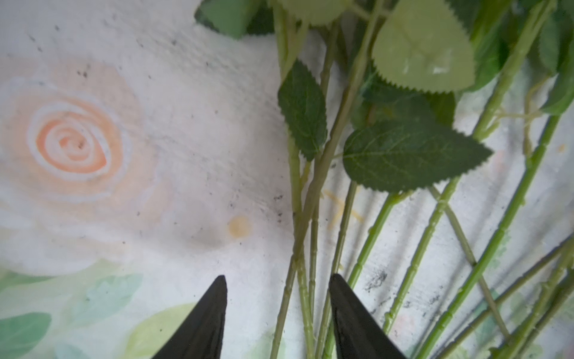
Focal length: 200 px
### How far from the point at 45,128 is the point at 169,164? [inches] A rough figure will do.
2 in

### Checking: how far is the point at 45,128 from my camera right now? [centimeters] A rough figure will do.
9 cm

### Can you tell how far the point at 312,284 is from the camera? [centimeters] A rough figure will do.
13 cm

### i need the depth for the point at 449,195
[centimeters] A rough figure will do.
13 cm

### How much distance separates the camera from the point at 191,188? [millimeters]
102 mm

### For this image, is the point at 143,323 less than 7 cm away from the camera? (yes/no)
No

